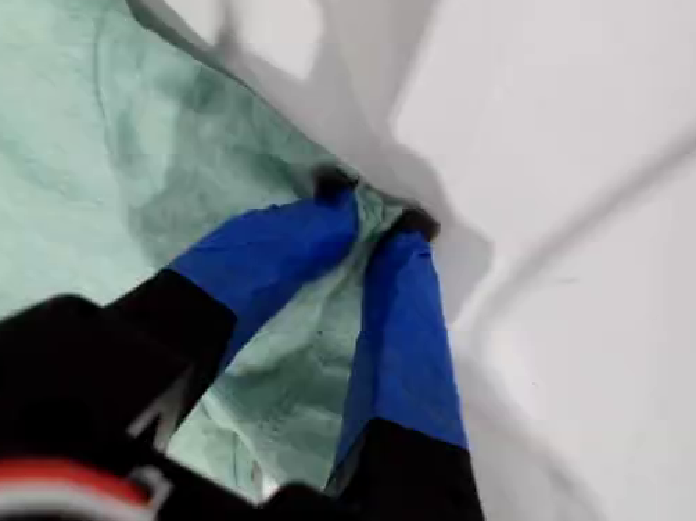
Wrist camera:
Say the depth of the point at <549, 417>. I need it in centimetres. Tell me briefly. 21.7 centimeters, roughly.
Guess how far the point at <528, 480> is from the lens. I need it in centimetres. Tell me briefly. The camera is 23.0 centimeters from the point at <528, 480>.
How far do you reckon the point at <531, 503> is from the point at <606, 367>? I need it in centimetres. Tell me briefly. Around 6.3 centimeters, point to point.
